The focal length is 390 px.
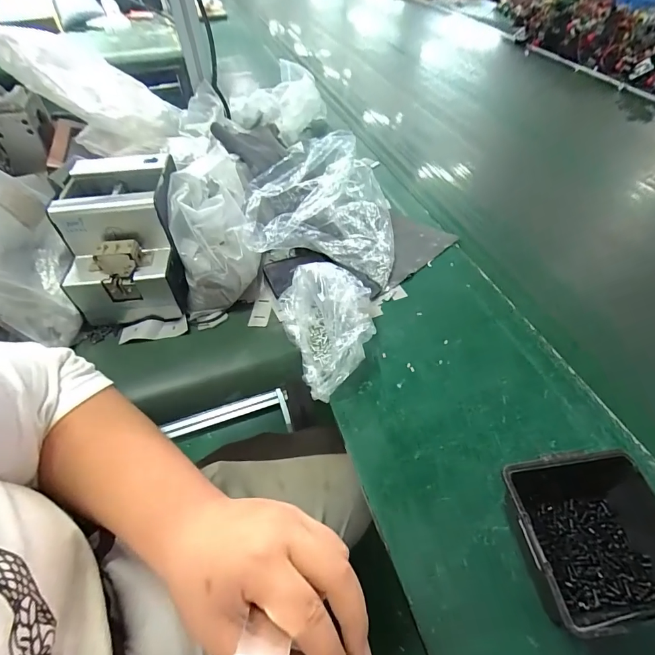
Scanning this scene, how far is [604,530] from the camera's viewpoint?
34.7 centimetres

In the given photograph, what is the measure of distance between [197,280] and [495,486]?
1.348 ft

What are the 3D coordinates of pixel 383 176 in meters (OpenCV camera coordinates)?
(0.118, -0.320, 0.831)

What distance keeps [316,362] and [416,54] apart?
2.152 metres

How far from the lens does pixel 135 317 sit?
519 millimetres

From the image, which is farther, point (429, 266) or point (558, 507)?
point (429, 266)

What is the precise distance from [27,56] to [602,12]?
149.5 cm

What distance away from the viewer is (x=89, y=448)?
1.012 feet

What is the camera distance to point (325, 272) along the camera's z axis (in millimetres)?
492

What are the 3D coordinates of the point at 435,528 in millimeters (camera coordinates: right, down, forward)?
(100, 186, 362)

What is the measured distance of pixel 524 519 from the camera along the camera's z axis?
310 millimetres

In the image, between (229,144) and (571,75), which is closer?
(229,144)

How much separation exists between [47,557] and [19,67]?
0.680 meters

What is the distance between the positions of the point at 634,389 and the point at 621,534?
445 millimetres

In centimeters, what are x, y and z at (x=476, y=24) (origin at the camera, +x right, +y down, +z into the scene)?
(66.6, -136.0, 175.8)

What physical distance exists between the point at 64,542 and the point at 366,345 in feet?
1.125

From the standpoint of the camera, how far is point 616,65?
1175mm

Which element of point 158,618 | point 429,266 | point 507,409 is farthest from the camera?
point 429,266

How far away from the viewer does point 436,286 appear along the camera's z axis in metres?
0.574

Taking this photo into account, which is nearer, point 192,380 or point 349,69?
point 192,380

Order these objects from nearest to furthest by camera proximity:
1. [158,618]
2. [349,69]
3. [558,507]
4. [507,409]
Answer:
[158,618], [558,507], [507,409], [349,69]

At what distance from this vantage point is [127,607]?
30.5 cm

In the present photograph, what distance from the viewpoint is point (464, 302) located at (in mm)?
550
